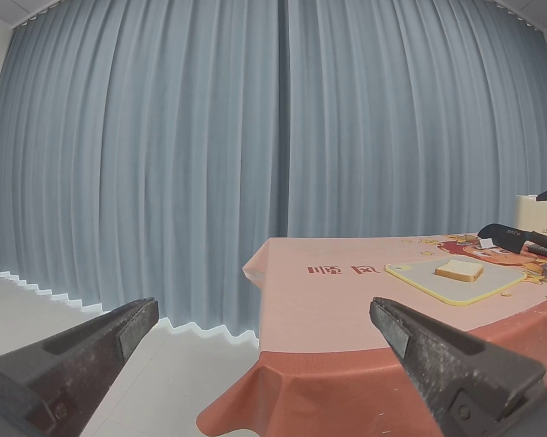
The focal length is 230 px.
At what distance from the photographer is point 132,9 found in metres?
1.077

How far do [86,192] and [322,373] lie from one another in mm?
1696

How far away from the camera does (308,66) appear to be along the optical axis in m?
1.157

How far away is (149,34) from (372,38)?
60.21 inches

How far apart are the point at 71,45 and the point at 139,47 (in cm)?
79.9

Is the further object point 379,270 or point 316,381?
point 379,270

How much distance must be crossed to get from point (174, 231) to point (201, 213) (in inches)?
8.14

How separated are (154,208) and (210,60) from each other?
0.974 metres

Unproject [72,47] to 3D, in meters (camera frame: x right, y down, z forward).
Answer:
(-1.655, -1.383, 1.089)

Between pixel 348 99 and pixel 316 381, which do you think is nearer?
pixel 316 381

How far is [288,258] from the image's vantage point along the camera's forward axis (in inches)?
20.72

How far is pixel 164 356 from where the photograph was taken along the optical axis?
105.0 cm

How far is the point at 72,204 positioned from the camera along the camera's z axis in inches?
47.77

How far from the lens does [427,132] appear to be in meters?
1.188

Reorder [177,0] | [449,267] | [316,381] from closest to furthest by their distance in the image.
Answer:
[316,381]
[449,267]
[177,0]

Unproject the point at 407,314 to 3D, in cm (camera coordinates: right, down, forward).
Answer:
(5.4, 3.9, 8.1)

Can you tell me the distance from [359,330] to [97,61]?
208.5 cm

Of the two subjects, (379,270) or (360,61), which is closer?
(379,270)

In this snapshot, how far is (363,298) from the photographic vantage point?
31.6 cm

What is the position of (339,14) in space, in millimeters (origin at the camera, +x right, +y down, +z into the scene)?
(476, -1340, 1119)

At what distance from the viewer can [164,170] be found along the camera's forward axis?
122.8 cm

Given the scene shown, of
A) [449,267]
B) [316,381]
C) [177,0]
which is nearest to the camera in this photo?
[316,381]

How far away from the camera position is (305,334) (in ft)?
0.768
